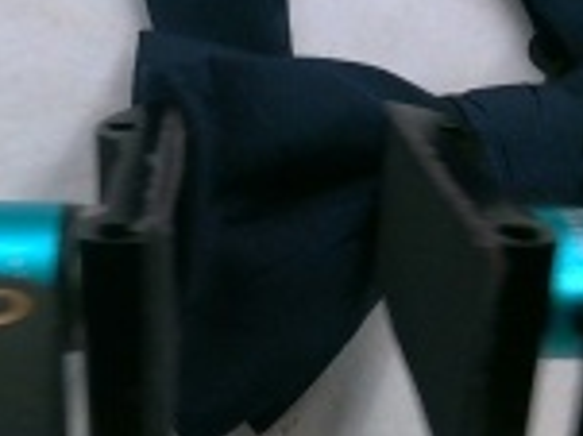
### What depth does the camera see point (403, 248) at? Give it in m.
Its depth is about 0.091 meters.

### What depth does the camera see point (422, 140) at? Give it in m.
Its depth is about 0.090 meters.

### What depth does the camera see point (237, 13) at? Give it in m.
Its depth is about 0.102 meters.

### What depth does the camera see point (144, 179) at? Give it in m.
Its depth is about 0.075 meters.

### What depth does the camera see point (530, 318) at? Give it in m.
Its depth is about 0.073 meters.

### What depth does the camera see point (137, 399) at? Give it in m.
Its depth is about 0.072 meters.

